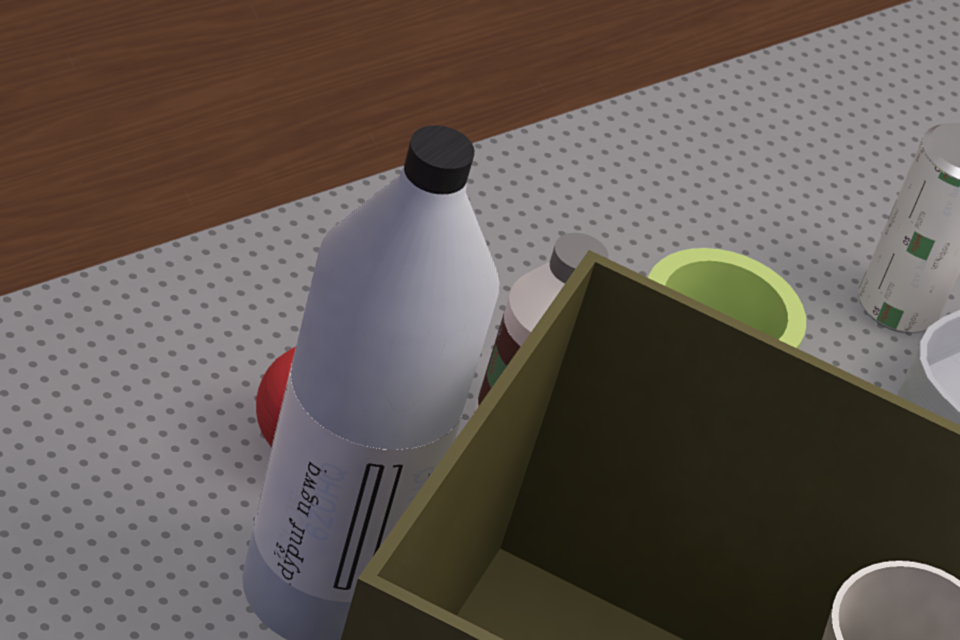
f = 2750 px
**Kindly provide the distance between the bottle at column 371, row 386 and the can at column 919, row 240. (Unit: meters) Leave out the unit.**
0.49

**What's the z-distance of the can at column 919, row 240 from the camera? (Unit: meters) Leave out the unit.**
1.66

**Distance to the spot at pixel column 765, row 319 exceeds distance to the spot at pixel column 395, row 520 by how much? (Unit: meters) Leave out the unit.**
0.29

**So how far away from us is the bottle at column 371, row 386 in this picture? (Unit: meters) Leave out the unit.**
1.30

**Estimate the distance from the camera to the spot at pixel column 301, row 277. (Unit: meters) Leave out the unit.**
1.63

